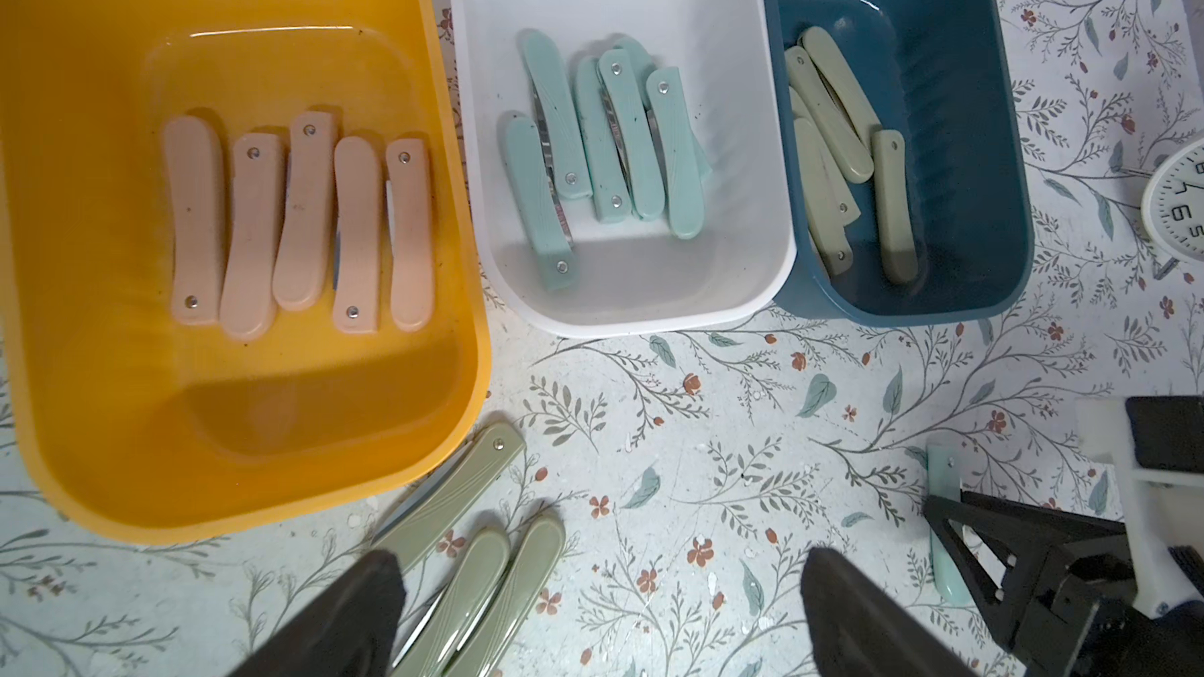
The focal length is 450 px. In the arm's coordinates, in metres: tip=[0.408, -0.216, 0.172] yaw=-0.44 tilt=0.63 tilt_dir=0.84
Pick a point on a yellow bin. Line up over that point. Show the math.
Yellow bin: pixel (85, 270)
Spot straight below the gripper: (555, 454)
Offset right in the image ≈ -0.204 m
Offset up in the image ≈ 0.084 m
Image right, in the arm's axes = (cos(yaw), sin(yaw)) = (cos(-0.44), sin(-0.44)) = (0.905, -0.426)
Image up, in the arm's axes = (-sin(yaw), cos(yaw)) = (0.426, 0.905)
Move = offset right * image right + offset up * image up = -0.204 * (0.905, -0.426) + 0.084 * (0.426, 0.905) = (-0.149, 0.163) m
Target = tip + move = (0.408, -0.216) + (-0.149, 0.163) = (0.259, -0.053) m
Length of the move = sqrt((-0.149)^2 + 0.163^2) = 0.221 m
Lined up to begin with (within 0.02 m)? 0.221 >= 0.02, so no
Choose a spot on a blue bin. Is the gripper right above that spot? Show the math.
Blue bin: pixel (978, 129)
Spot straight below the gripper: (555, 454)
Offset right in the image ≈ 0.264 m
Offset up in the image ≈ 0.186 m
Image right, in the arm's axes = (cos(yaw), sin(yaw)) = (cos(-0.44), sin(-0.44)) = (0.905, -0.426)
Image up, in the arm's axes = (-sin(yaw), cos(yaw)) = (0.426, 0.905)
Move = offset right * image right + offset up * image up = 0.264 * (0.905, -0.426) + 0.186 * (0.426, 0.905) = (0.318, 0.056) m
Target = tip + move = (0.408, -0.216) + (0.318, 0.056) = (0.726, -0.160) m
Length of the move = sqrt(0.318^2 + 0.056^2) = 0.323 m
Lined up (within 0.02 m)? 0.323 >= 0.02, so no
